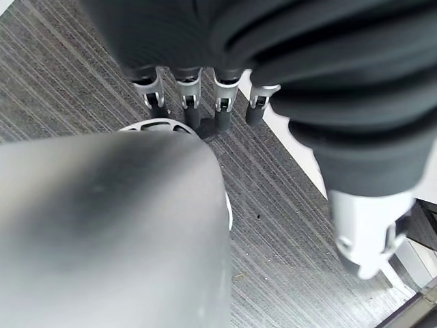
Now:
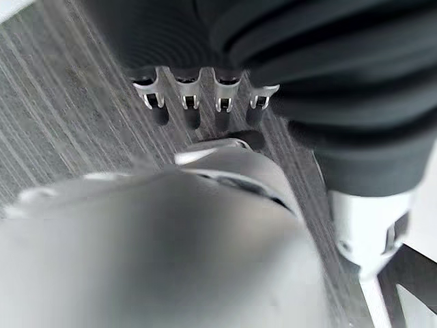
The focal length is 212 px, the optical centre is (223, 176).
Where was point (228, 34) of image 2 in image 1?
on the gripper
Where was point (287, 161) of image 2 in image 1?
[245, 138]
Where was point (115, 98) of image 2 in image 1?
[68, 123]
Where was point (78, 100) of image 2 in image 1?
[35, 135]
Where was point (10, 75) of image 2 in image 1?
out of view
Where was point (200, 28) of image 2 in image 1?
on the gripper
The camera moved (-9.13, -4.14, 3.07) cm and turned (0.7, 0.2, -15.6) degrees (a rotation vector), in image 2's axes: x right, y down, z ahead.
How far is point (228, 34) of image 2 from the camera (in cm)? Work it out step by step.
In image 1: it moves with the camera, so can't triangulate
Depth by eye ≈ 5.3 cm
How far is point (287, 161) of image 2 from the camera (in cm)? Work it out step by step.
In image 1: (245, 138)
Lens distortion: small
Without the rotation = (245, 138) rotated by (-0.7, -0.2, 15.6) degrees = (253, 148)
Shift in x = 253 - 287 = -34 px
Pixels from centre = 253 - 223 = 30 px
Depth = (focal length * move right - pixels from centre * move ahead) / shift = (212 * (-9.13) - 30 * 3.07) / (-34) = (-1935.56 - 92.1) / (-34) = -2027.66 / (-34) = 59.6 cm
